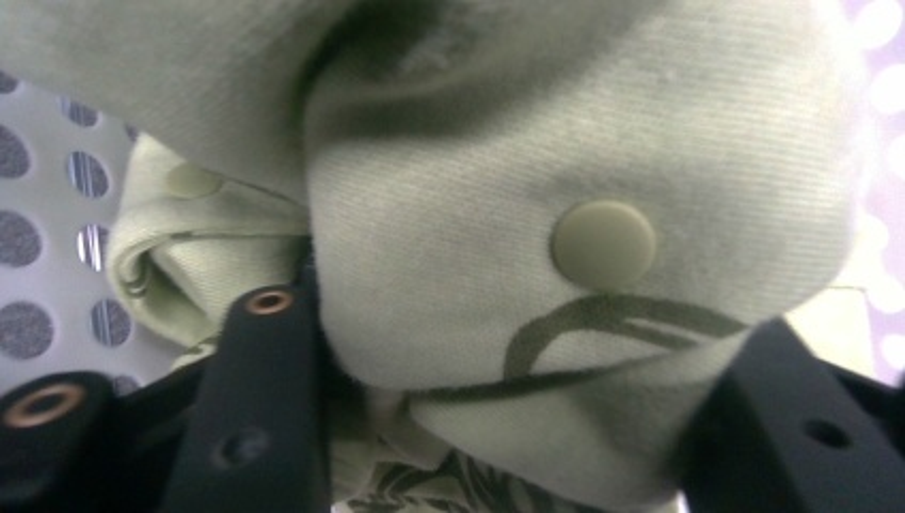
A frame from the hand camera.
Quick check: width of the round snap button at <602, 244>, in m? 0.013 m.
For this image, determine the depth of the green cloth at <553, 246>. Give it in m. 0.057 m.
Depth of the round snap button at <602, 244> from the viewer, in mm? 56 mm.
